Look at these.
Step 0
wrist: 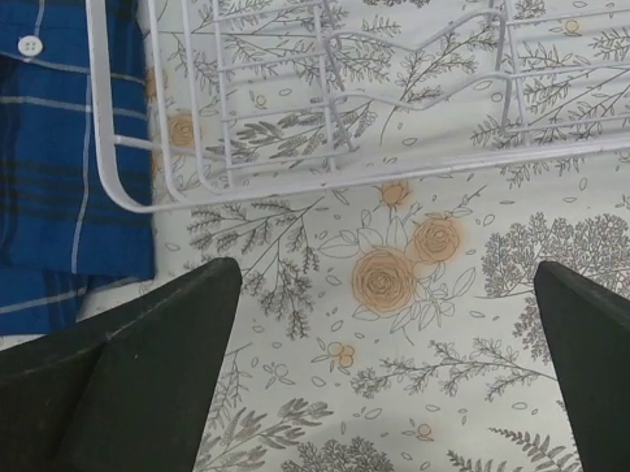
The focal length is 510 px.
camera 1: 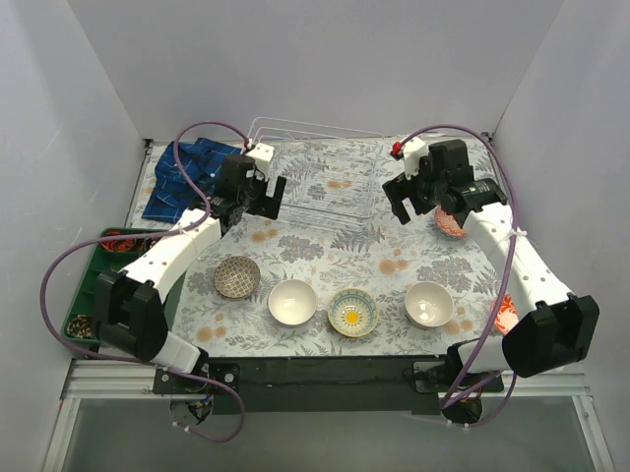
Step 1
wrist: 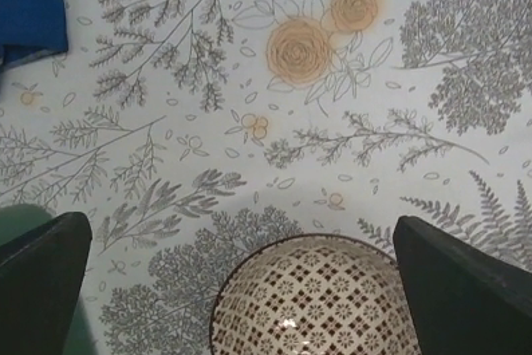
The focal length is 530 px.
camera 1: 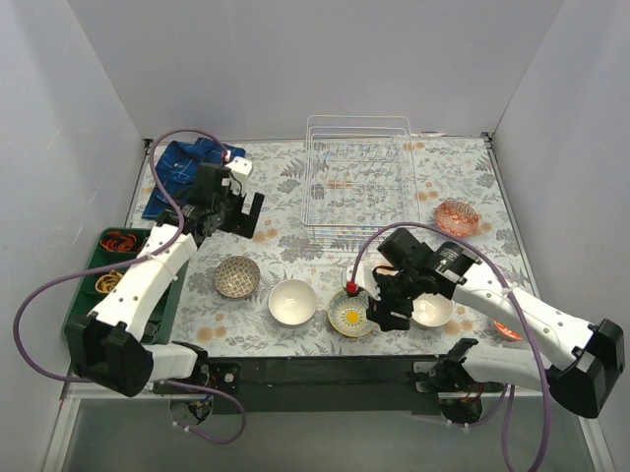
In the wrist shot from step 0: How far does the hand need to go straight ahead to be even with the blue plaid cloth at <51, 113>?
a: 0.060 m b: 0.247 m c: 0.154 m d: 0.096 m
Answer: c
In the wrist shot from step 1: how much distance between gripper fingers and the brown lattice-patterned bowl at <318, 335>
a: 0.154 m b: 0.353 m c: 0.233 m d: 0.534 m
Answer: a
